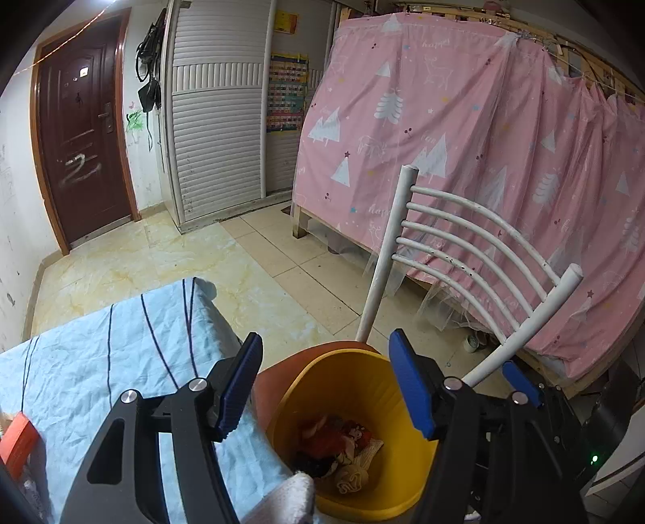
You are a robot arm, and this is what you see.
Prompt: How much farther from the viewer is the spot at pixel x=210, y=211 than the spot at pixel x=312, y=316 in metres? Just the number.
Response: 0.51

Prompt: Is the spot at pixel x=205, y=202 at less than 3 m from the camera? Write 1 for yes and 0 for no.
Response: 1

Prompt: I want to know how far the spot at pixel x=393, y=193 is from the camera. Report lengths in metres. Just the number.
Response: 1.10

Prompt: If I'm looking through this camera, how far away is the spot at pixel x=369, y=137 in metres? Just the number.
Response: 1.06

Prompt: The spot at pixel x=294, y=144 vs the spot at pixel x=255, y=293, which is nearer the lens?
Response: spot at pixel x=255, y=293

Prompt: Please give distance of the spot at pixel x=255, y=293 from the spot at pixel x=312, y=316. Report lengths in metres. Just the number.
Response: 0.33

